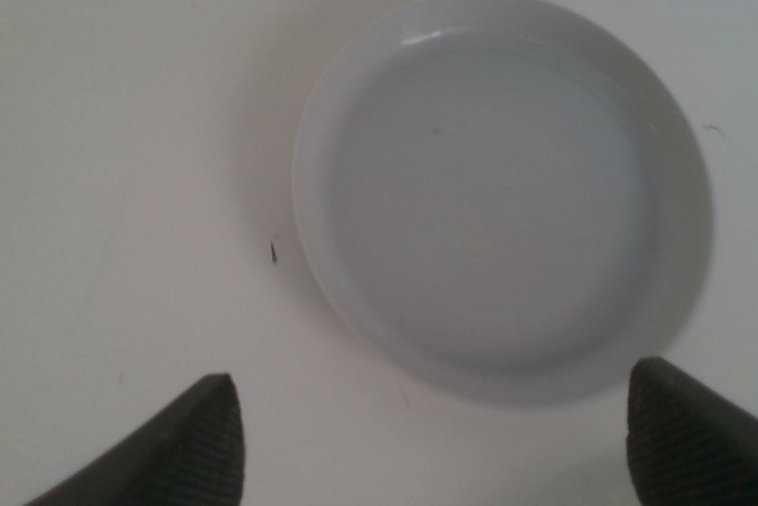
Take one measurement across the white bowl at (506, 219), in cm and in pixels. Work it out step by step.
Real size ≈ 19.4 cm
Opposite edges: (295, 201), (709, 201)
Size in the image = 709 − 295 = 414 px
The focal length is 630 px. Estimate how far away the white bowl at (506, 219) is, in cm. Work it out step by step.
Depth = focal length × real size ÷ size in the image = 630 × 19.4 ÷ 414 = 29.5 cm
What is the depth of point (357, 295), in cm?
26.0
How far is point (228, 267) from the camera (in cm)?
25.5
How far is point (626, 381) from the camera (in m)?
0.27
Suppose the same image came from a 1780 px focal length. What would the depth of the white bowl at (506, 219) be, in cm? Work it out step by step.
Depth = focal length × real size ÷ size in the image = 1780 × 19.4 ÷ 414 = 83.4 cm
